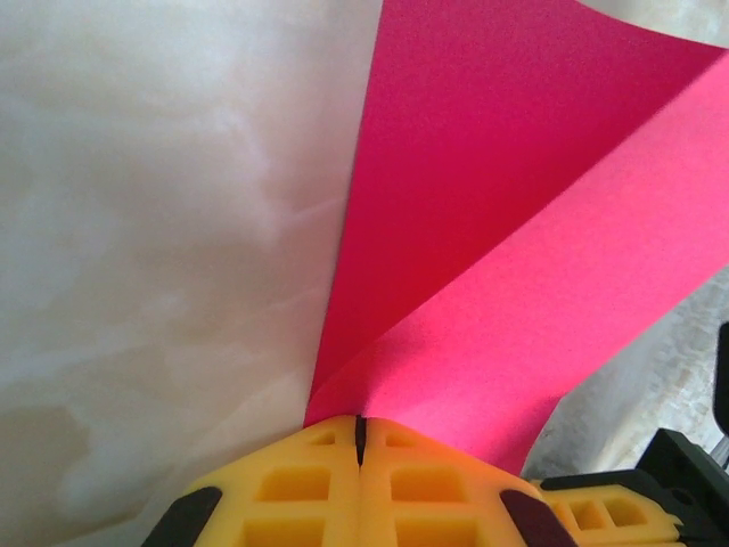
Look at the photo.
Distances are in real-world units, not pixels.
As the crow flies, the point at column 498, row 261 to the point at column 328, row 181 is 4.3 centimetres.
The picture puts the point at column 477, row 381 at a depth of 11.2 centimetres.
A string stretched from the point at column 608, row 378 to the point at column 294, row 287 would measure 16.6 centimetres.
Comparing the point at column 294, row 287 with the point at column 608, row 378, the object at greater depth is the point at column 608, row 378.
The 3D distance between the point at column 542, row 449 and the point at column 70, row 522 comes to 15.3 centimetres.
